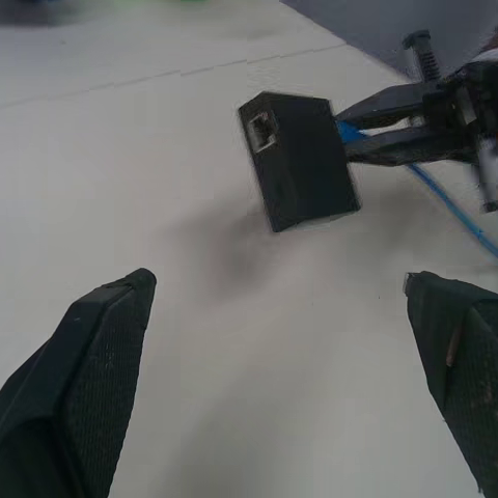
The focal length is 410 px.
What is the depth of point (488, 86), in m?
0.20
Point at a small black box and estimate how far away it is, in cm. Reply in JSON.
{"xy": [294, 140], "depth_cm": 17.0}
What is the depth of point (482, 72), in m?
0.20
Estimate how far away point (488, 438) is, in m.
0.07
